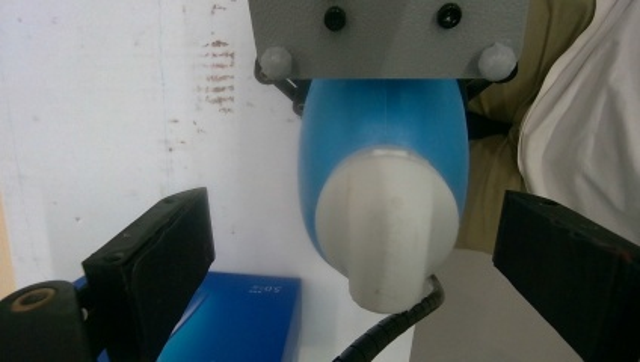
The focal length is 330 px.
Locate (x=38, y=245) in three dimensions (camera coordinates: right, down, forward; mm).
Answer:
(-347, 78, 400)

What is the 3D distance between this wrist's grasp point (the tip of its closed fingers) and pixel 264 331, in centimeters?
22.6

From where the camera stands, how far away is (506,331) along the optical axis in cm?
111.2

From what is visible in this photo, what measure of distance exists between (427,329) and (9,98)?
3.975 feet

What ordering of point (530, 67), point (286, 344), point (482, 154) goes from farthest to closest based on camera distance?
point (482, 154), point (530, 67), point (286, 344)

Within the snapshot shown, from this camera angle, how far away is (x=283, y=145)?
0.352m

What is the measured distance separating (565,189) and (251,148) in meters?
0.373

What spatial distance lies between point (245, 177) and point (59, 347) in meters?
0.317

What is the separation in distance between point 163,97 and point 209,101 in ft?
0.163

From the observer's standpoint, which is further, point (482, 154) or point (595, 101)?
point (482, 154)

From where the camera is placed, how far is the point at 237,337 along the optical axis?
0.925 feet

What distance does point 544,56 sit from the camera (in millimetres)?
402

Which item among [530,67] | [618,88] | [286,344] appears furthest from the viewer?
[530,67]

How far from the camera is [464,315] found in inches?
43.66

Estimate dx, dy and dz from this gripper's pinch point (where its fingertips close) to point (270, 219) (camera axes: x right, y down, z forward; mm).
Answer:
(-65, 35, 258)

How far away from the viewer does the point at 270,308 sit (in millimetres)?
324

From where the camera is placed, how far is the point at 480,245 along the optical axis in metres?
0.467

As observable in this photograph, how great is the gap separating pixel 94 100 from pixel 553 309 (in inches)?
16.77

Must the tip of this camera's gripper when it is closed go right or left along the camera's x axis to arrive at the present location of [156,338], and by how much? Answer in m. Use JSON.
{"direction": "left", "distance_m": 0.045}

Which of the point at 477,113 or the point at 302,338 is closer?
the point at 302,338

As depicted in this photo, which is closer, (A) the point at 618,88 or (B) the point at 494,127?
(A) the point at 618,88

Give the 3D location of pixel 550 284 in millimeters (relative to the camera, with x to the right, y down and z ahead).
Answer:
(54, 24, 76)

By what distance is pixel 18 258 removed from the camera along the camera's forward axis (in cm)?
40.6

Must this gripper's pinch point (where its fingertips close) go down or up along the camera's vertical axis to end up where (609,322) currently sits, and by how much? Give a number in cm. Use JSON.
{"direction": "down", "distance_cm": 2.0}

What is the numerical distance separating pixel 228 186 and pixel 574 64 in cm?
42.2

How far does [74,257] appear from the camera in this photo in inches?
15.74

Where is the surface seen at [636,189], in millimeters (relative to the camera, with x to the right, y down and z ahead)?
(326, 8, 336)
